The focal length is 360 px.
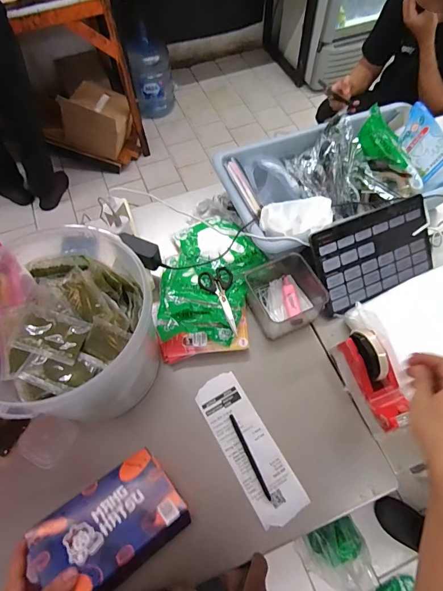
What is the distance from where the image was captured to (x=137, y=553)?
0.439 m

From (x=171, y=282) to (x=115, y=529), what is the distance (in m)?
0.413

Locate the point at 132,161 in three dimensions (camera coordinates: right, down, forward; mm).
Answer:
(-528, -795, 2137)

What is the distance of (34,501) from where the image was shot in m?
0.571

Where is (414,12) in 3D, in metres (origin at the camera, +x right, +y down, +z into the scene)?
(0.556, -0.814, 1.036)

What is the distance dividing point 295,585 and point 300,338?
103.2 cm

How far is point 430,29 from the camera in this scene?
3.478ft

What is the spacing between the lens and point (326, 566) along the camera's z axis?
76.1cm

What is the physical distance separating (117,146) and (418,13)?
1517 millimetres

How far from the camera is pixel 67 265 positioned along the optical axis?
57.4 cm

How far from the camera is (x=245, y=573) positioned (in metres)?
0.479

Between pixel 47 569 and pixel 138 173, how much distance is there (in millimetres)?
2037

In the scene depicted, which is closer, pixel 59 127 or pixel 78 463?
pixel 78 463

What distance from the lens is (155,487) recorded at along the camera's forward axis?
48.4cm

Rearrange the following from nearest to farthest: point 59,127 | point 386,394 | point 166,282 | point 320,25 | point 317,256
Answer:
point 386,394 → point 317,256 → point 166,282 → point 59,127 → point 320,25

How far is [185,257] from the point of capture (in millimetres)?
744

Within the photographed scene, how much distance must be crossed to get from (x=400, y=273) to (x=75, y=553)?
27.61 inches

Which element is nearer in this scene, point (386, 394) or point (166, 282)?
point (386, 394)

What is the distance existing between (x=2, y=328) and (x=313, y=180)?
2.172 feet

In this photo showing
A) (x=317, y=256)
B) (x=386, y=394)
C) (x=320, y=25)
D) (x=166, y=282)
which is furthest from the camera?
(x=320, y=25)

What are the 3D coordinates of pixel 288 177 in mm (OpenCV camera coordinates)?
(138, -241, 736)

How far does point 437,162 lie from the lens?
2.579 ft

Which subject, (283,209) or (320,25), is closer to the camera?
(283,209)
